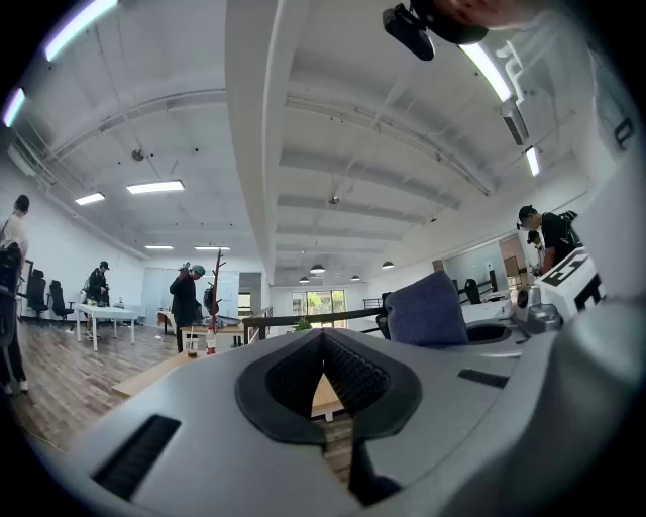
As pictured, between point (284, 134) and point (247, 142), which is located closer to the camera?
point (247, 142)

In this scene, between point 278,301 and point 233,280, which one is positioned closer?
point 233,280

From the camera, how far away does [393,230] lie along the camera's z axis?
580.4cm

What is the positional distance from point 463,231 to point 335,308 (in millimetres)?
5572

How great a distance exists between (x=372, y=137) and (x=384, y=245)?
5.334 m

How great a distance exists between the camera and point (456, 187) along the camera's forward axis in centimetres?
319.2

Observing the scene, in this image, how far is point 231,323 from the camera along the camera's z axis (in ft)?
6.930

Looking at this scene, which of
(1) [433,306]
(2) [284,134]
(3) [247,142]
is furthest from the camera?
(2) [284,134]

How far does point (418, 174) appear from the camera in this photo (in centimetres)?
293.2

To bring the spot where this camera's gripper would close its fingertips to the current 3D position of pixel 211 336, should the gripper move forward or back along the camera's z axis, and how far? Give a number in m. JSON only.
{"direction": "forward", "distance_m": 0.710}

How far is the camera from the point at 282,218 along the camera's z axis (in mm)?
4429

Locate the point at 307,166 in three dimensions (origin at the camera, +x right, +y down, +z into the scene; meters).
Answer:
(-0.271, -1.681, 2.585)

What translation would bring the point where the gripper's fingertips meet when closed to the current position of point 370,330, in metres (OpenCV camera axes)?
(0.523, 0.754, 1.408)

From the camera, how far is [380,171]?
2918 mm

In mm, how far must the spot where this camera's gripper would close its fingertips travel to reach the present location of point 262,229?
2192

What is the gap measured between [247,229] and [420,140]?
506.2 cm

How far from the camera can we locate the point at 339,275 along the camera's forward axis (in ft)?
21.432

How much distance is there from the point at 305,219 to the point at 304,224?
0.341 m

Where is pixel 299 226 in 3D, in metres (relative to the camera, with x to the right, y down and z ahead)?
(-0.762, -1.003, 5.038)

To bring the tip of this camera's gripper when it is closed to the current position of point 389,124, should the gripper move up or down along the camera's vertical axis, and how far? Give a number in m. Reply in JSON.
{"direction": "up", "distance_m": 1.972}

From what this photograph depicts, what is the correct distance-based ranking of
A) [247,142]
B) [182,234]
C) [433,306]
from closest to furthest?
[433,306]
[247,142]
[182,234]

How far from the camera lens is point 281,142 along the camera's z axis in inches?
86.93

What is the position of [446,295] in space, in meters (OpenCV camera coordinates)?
(0.115, 0.036, 0.116)

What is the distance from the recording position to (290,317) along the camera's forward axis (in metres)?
1.299

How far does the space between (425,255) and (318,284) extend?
4.494m

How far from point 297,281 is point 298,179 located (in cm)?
410.3

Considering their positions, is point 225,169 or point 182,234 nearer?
point 225,169
